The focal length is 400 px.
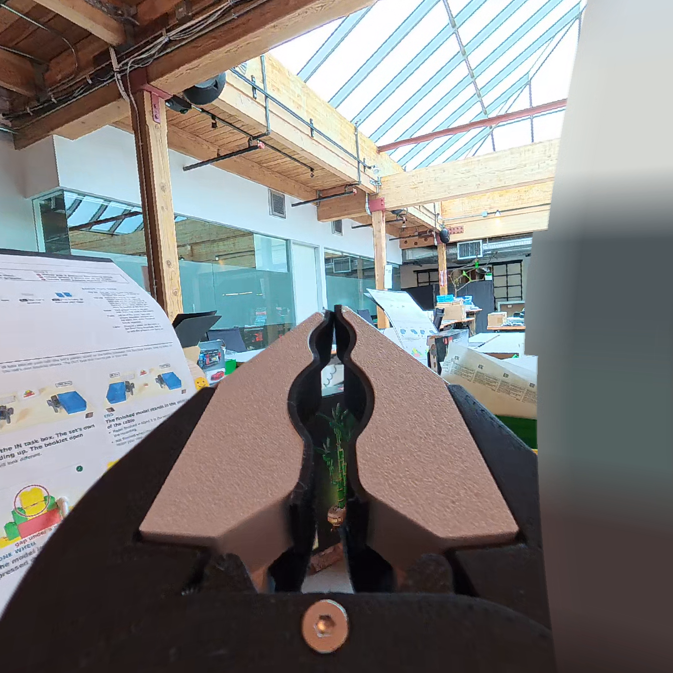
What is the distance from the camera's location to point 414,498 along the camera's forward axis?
6.9cm

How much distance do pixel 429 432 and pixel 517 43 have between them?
637.8 cm

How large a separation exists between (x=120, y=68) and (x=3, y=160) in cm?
185.9

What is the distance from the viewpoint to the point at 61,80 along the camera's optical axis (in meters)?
3.612

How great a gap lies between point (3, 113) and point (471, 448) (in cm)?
553.0

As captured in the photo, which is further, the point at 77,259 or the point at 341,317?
the point at 77,259

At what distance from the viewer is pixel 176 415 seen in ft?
0.287

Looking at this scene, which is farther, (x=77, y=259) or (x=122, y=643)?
(x=77, y=259)

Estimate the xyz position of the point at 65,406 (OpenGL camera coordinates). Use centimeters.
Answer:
(-30.4, -8.2, -45.0)

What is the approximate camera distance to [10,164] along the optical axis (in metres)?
4.034

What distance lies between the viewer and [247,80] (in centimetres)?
415.1

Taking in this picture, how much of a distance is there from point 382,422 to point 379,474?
0.045 ft

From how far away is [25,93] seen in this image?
3629mm

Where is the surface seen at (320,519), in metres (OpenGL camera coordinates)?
(-0.024, -0.283, -0.604)

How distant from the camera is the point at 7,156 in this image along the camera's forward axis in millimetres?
4011

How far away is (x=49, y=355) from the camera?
461mm

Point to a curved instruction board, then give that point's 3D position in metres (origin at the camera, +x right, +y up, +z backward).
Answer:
[30,386], at (-0.328, -0.057, -0.431)
